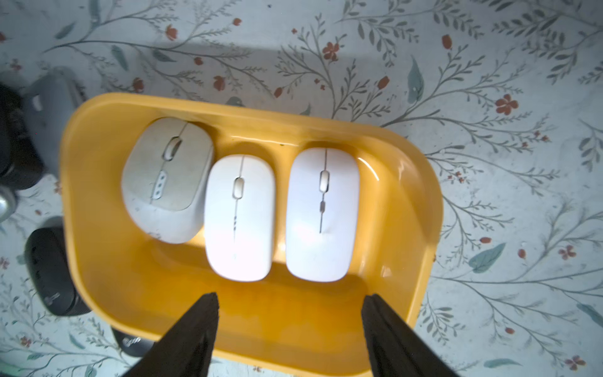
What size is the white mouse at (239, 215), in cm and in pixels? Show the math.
Real span ≈ 10.3 cm
Edges: (237, 280), (241, 154)
Span in the image = √((241 - 237)² + (280 - 154)²) = 126 px
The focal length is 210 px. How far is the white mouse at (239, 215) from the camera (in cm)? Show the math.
Distance = focal length · real span / span in the image = 210 · 10.3 / 126 = 17.2 cm
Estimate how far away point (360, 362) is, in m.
0.154
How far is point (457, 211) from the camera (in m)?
0.182
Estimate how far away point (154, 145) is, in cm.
16.8
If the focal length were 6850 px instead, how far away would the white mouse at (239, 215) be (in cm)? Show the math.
Distance = focal length · real span / span in the image = 6850 · 10.3 / 126 = 560.0 cm
